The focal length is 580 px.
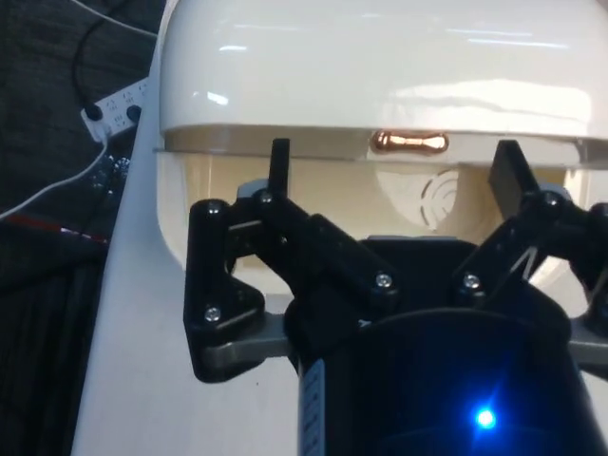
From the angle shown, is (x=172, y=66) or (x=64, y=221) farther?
(x=64, y=221)

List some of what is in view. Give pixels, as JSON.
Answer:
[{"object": "copper handle", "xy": [408, 143]}]

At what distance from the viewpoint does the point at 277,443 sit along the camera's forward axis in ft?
2.066

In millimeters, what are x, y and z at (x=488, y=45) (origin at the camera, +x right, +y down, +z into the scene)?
(110, -116, 349)

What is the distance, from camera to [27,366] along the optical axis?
4.325 feet

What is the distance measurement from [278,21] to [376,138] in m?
0.091

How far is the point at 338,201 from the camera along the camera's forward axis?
1.996 feet

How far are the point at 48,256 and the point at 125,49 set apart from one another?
533 millimetres

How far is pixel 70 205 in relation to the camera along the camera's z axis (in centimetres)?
141.2

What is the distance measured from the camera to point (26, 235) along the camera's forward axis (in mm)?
1418

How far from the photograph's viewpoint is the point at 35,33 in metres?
1.380

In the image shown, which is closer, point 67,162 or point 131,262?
point 131,262

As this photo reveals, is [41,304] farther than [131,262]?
Yes

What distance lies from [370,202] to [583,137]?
0.278 metres

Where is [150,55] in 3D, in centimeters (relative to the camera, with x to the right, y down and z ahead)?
(-36.7, -43.3, 137.8)

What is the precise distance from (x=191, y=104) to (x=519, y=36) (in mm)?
201

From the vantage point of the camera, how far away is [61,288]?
4.293 ft

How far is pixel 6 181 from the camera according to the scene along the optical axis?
55.44 inches
